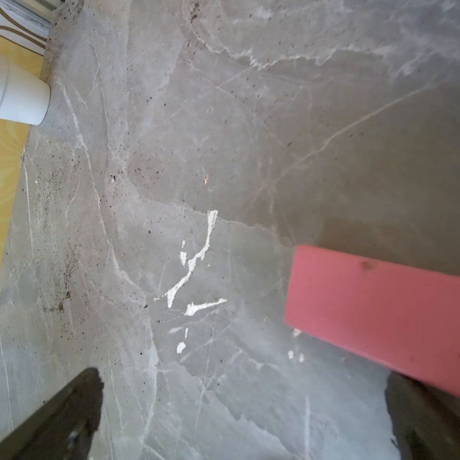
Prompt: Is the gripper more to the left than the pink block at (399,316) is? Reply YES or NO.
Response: YES

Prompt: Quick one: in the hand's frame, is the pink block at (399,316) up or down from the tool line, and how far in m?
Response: Up: 0.027 metres

